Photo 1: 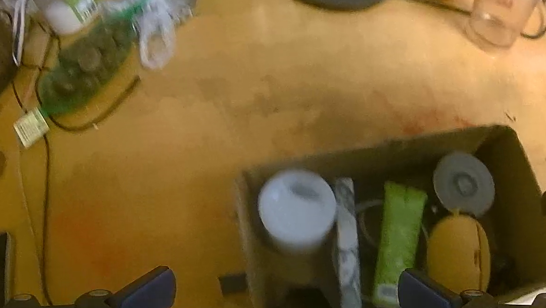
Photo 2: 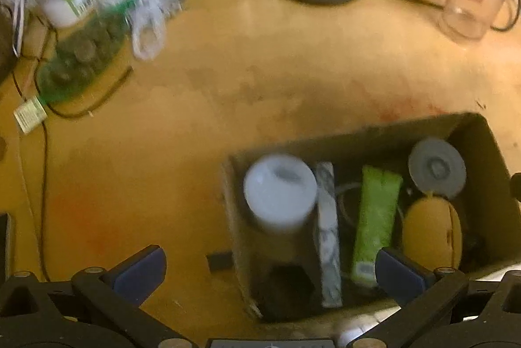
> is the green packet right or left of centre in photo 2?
right
